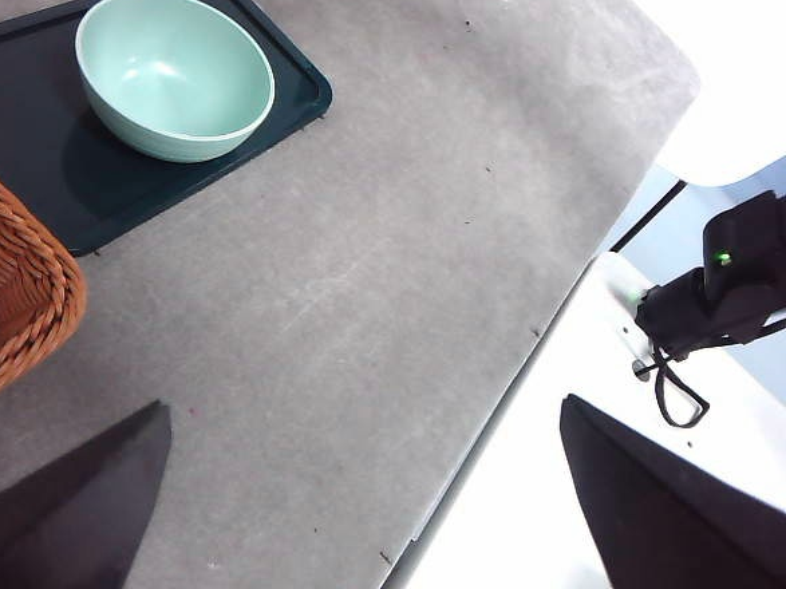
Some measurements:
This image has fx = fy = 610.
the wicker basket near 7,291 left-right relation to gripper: Left
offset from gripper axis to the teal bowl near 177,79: Left by 0.138 meters, then up by 0.045 meters
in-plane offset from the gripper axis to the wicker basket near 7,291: Left by 0.179 meters, then down by 0.045 meters
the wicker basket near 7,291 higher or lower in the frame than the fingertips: Higher
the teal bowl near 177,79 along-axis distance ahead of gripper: 0.355 meters
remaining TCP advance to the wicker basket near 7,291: 0.174 meters
